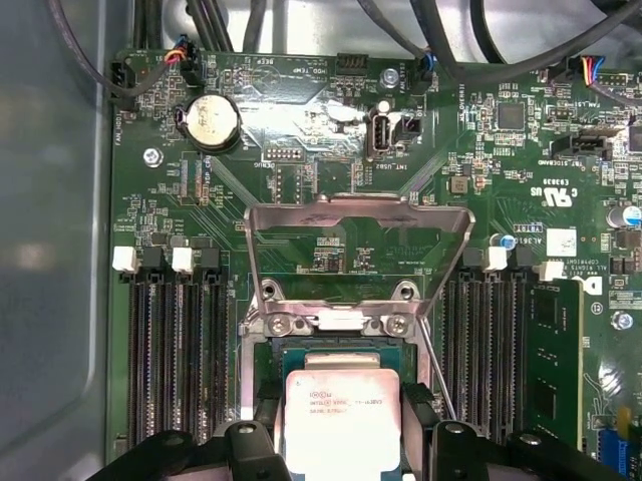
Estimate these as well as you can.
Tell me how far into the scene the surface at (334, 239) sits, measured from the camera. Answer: Somewhere near 0.163m.
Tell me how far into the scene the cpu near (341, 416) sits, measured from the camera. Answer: Somewhere near 0.143m.
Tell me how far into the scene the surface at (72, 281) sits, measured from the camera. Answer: Somewhere near 0.137m.
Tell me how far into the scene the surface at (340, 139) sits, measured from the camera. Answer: Somewhere near 0.164m.
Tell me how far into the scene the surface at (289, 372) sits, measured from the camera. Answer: Somewhere near 0.148m.
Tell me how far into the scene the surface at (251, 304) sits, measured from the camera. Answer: Somewhere near 0.160m.
